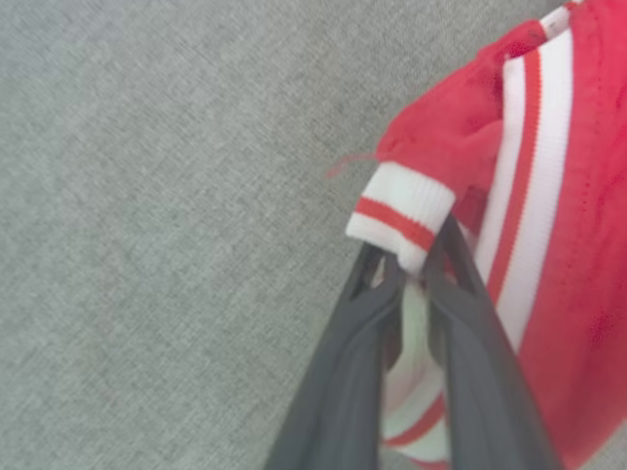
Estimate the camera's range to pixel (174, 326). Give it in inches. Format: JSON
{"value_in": 6.9}
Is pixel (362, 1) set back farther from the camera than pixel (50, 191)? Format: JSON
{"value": false}
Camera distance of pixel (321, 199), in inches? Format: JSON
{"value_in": 6.4}
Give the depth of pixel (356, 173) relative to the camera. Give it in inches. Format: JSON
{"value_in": 6.3}
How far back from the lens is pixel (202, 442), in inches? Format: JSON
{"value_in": 6.7}
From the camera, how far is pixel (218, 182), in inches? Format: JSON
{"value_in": 6.8}
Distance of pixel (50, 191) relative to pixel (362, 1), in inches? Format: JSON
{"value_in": 5.0}
